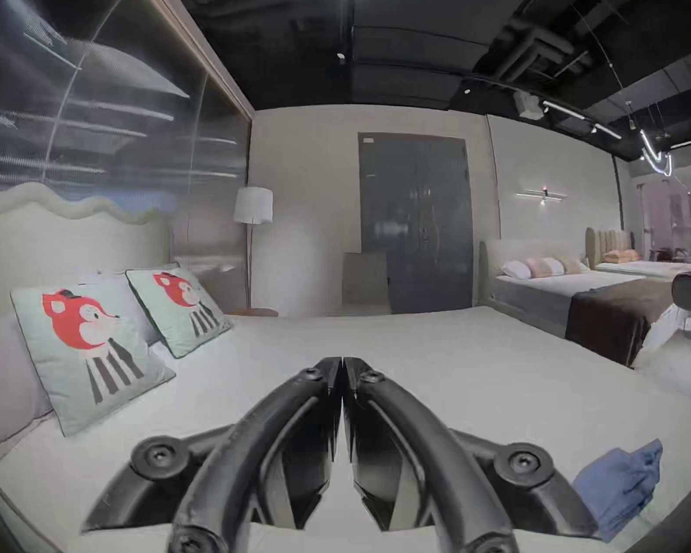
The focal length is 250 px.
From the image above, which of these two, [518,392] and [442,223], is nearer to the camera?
[518,392]

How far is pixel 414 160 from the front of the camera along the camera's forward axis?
9.088 feet

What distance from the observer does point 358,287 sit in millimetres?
2032

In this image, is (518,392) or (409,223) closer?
(518,392)

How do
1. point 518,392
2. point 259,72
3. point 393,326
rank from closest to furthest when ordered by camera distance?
point 518,392 < point 393,326 < point 259,72

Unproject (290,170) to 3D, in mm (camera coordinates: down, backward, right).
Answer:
(-1263, -2749, -670)

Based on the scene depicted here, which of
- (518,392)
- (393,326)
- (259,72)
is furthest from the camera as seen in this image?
(259,72)

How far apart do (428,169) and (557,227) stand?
7.595 ft

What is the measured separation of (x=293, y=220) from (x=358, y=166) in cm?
101.3

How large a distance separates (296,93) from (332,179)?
4.434 ft

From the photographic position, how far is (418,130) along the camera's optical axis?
2.721 metres

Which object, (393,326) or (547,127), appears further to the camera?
(547,127)

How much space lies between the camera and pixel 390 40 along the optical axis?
1.520m

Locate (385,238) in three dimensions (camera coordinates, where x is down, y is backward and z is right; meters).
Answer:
(-0.442, -2.868, 0.471)

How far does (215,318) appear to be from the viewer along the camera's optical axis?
102.0 cm

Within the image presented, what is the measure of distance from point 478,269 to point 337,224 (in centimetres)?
189.3

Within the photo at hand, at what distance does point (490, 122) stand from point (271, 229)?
336.3cm

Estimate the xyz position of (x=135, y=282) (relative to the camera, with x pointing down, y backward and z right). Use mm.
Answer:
(44, -750, -823)

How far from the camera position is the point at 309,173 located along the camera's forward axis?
2758 millimetres

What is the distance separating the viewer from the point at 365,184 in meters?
2.792

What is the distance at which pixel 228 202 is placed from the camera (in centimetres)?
231.2

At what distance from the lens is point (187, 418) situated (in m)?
0.447

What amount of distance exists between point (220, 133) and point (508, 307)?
3.519 meters
